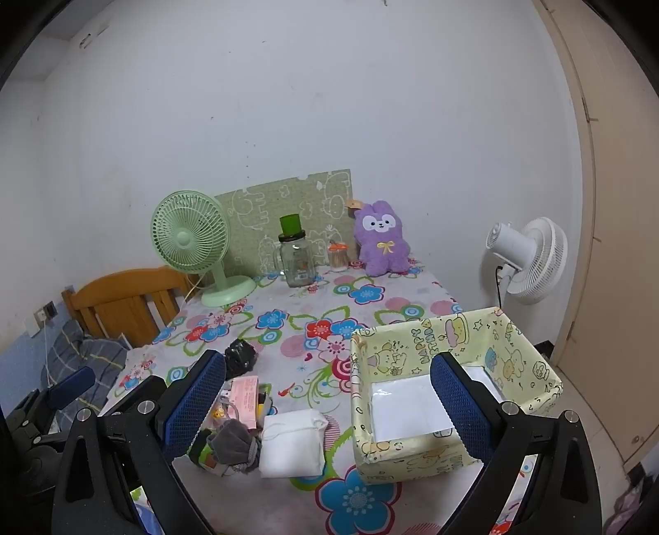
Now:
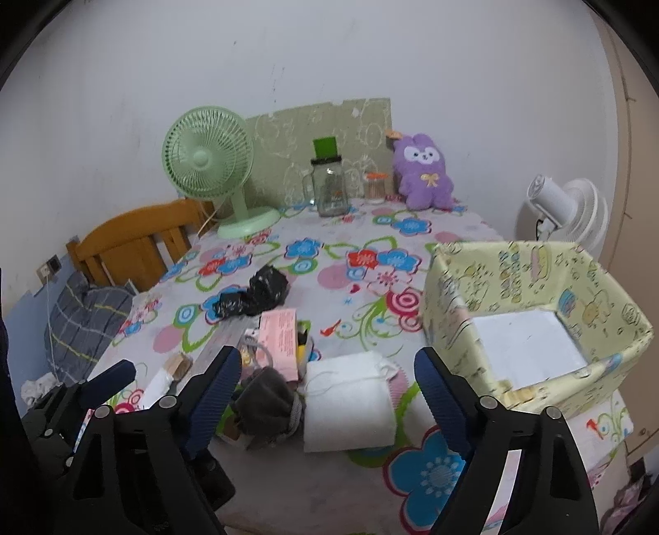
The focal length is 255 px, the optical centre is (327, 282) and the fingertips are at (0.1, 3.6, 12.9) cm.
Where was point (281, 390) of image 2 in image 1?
[243, 435]
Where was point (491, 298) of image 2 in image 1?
[412, 364]
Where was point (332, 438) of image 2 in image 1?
[278, 469]
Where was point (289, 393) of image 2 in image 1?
[248, 437]
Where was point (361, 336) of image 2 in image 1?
[308, 396]
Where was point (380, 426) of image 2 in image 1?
[311, 462]
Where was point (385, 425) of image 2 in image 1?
[315, 462]
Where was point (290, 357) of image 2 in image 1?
[251, 412]
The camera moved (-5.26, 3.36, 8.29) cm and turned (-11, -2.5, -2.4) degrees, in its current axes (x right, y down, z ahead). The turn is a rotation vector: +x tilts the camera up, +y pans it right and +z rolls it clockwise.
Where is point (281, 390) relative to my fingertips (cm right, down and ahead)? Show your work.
Same point in image 1: (243, 435)
Lens distortion: too large to triangulate
Estimated depth: about 17.8 cm
Right of the camera: about -3.5 cm
Down from the camera: about 8.2 cm
Offset = (right, down, depth) - fingertips = (-3.5, 8.2, 17.8) - (0.1, 3.6, 12.9) = (-3.6, 4.6, 4.9) cm
If I closed now, would that point be between the fingertips? no
